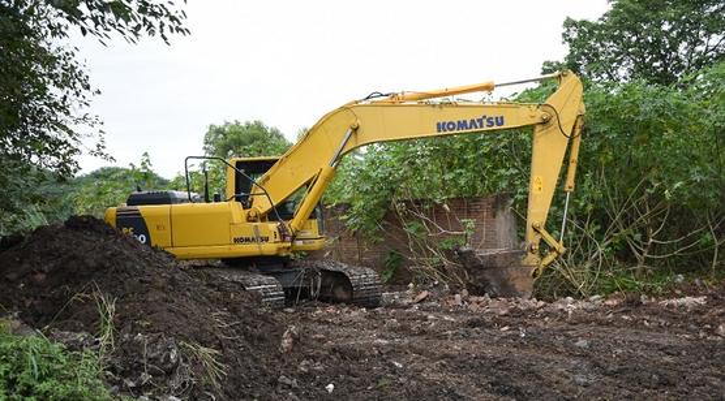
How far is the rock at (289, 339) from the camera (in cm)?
640.2
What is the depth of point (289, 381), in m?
5.547
